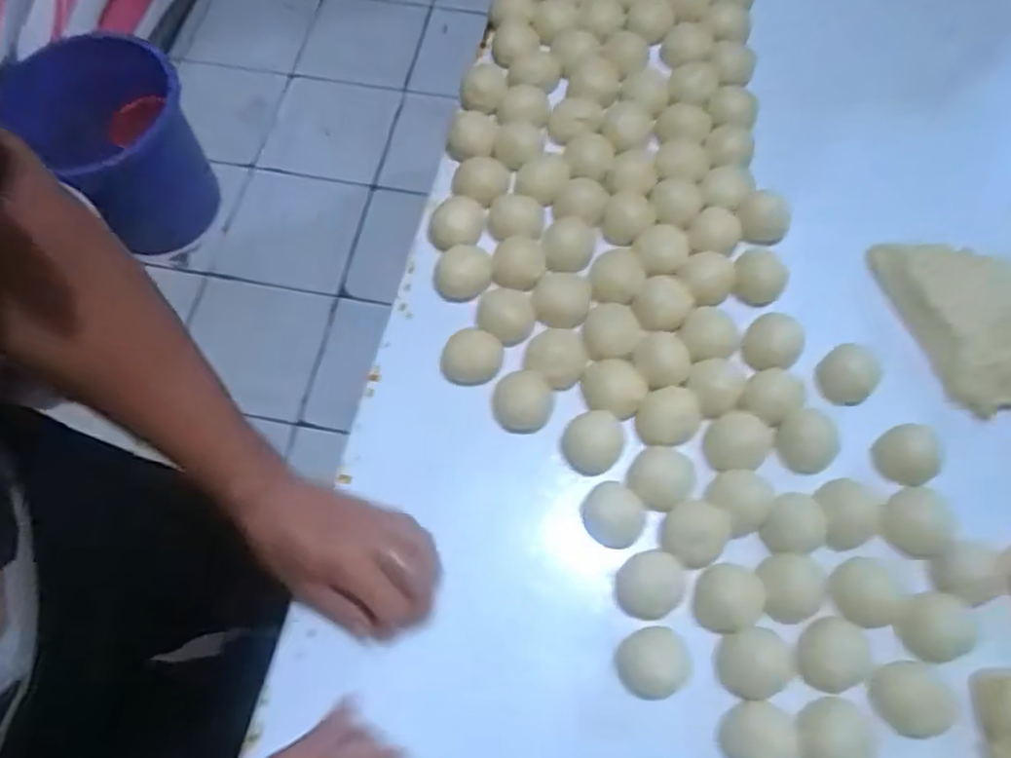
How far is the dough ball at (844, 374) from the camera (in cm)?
55.6
